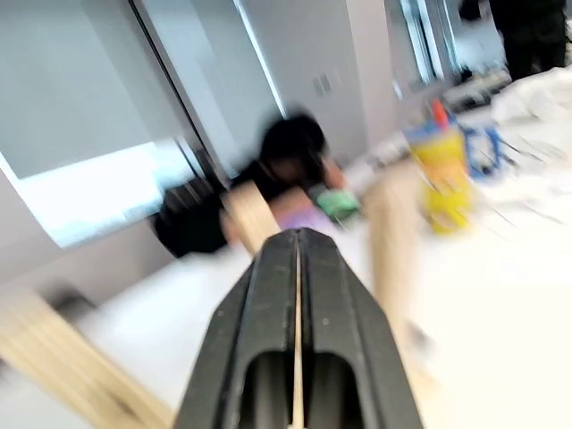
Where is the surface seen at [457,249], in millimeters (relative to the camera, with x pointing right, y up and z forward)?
(256, -34, 416)

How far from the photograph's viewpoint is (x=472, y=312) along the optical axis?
12.13 inches

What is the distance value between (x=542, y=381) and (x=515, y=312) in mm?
82

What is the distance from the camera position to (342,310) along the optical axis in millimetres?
60

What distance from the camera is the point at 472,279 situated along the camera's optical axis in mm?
353

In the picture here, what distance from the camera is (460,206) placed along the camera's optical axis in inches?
17.11

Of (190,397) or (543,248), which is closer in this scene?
(190,397)

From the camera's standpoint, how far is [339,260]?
7.3 cm

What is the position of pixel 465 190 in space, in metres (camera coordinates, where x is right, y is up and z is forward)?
(0.279, 0.058, 0.433)

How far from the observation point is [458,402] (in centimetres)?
23.1

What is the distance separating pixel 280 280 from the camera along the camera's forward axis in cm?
6.7

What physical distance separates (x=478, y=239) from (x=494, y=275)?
0.296 ft

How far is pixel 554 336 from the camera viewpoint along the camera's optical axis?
0.828ft

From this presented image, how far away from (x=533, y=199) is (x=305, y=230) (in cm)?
56.5

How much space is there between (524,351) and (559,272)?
0.14 metres

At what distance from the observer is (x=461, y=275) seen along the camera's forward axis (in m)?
0.36

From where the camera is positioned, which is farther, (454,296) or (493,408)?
(454,296)

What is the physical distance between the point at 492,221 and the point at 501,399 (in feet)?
1.04

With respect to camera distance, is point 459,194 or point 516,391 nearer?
point 516,391

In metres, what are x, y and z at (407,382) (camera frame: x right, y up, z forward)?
(0.022, -0.030, 0.052)

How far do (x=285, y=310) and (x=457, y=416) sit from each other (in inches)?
9.97

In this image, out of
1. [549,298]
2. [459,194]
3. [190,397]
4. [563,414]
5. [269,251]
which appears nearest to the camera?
[190,397]

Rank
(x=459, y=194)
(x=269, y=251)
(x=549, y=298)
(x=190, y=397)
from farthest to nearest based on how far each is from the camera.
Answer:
(x=459, y=194)
(x=549, y=298)
(x=269, y=251)
(x=190, y=397)
